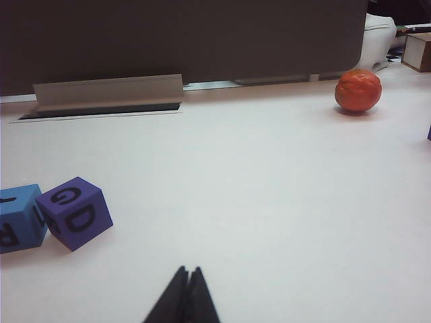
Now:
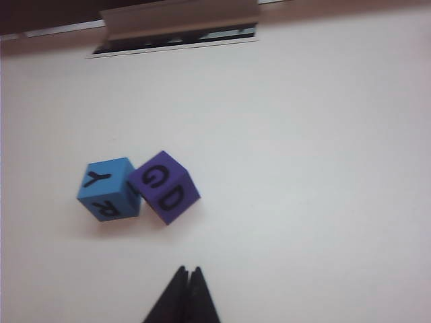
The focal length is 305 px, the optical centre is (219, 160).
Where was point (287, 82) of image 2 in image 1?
[202, 139]
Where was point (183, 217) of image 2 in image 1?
[92, 242]
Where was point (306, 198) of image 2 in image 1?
[216, 218]
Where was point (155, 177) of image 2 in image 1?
[65, 196]
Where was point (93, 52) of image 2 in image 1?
[19, 118]
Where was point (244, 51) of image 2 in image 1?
[167, 119]
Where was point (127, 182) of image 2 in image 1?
[33, 207]
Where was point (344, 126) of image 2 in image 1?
[248, 166]
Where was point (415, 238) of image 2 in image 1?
[307, 239]
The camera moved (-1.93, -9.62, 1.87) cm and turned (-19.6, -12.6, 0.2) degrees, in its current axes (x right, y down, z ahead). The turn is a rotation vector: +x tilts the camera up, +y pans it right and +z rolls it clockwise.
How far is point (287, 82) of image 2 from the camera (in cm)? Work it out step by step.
Match in image 1: (202, 139)
Lens distortion: small
Without the rotation = (202, 139) rotated by (19.6, 12.6, -0.2) degrees = (271, 26)
Parallax in y = 26 - 82 = -56 px
Pixels from centre = 26 - 160 = -134 px
Depth = (focal length × move down - pixels from centre × move ahead) / parallax = (305 × (-9.62) - (-134) × 1.87) / (-56) = (-2934.1 - (-250.58)) / (-56) = -2683.52 / (-56) = 47.9 cm
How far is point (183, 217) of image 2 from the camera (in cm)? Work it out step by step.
Match in image 1: (92, 242)
Lens distortion: small
Without the rotation = (92, 242) rotated by (19.6, 12.6, -0.2) degrees = (168, 134)
Parallax in y = 134 - 217 = -83 px
Pixels from centre = 134 - 160 = -26 px
Depth = (focal length × move down - pixels from centre × move ahead) / parallax = (305 × (-9.62) - (-26) × 1.87) / (-83) = (-2934.1 - (-48.62)) / (-83) = -2885.48 / (-83) = 34.8 cm
